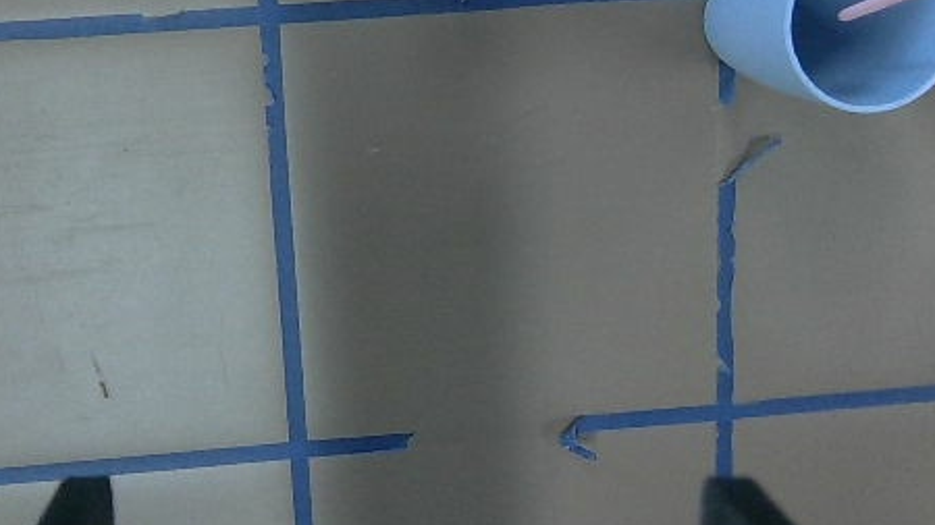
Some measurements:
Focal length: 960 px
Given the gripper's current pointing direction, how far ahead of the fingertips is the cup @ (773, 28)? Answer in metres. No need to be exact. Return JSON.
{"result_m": 0.26}
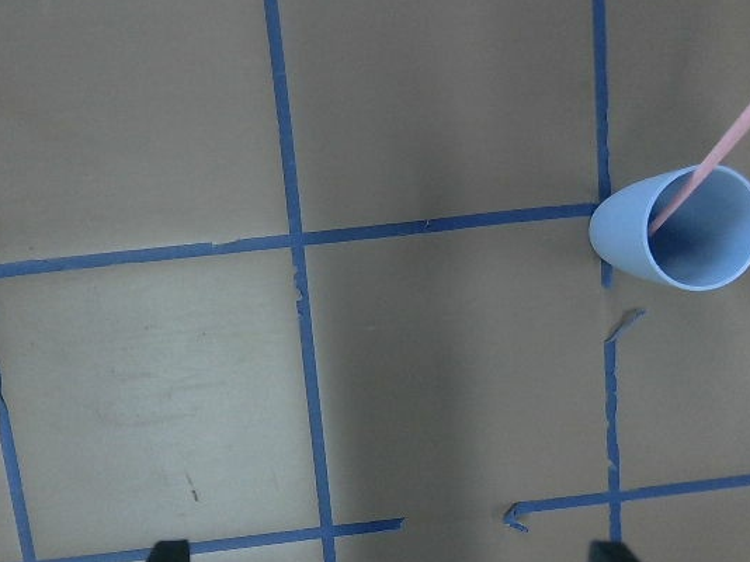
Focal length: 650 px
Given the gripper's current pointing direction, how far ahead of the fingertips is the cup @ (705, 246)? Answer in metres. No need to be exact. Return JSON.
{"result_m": 0.31}
